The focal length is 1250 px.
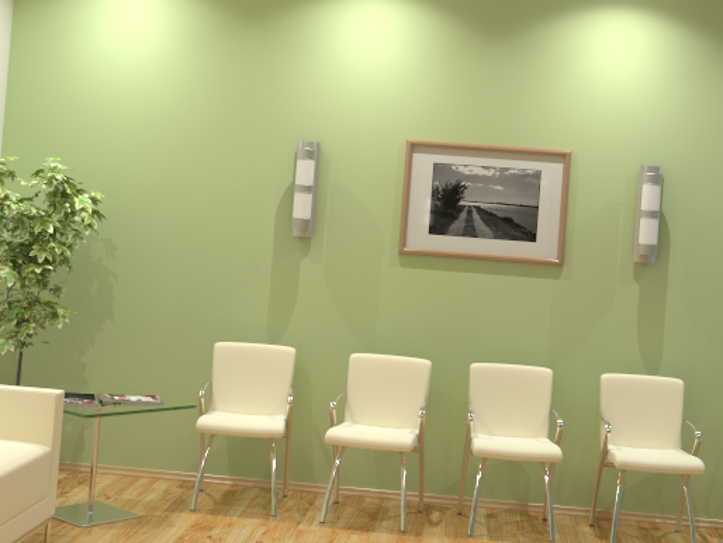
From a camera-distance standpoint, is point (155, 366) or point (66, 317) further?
point (155, 366)

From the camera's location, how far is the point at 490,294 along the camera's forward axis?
754 cm

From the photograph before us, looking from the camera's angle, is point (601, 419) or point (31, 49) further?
point (31, 49)

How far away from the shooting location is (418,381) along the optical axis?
7347mm

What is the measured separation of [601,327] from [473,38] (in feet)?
6.25

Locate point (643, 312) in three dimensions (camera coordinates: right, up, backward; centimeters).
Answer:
(169, -25, -745)

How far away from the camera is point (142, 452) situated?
7.78 meters

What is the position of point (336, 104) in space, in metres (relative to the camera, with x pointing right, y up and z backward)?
(-0.15, 1.02, -7.59)

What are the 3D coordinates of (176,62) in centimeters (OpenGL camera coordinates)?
(-114, 129, -768)

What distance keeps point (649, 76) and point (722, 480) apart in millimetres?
2446

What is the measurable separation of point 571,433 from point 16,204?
3488mm

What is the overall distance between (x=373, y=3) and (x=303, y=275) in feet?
5.63

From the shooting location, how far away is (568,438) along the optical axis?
24.7ft

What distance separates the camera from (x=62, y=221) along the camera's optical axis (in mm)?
7234

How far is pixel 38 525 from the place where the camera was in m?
6.00

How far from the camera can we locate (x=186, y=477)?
775cm

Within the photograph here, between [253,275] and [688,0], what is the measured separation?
311 centimetres

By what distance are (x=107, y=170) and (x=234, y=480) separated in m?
2.05

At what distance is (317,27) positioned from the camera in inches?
299

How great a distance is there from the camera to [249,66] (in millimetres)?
7632

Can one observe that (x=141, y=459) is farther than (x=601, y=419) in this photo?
Yes
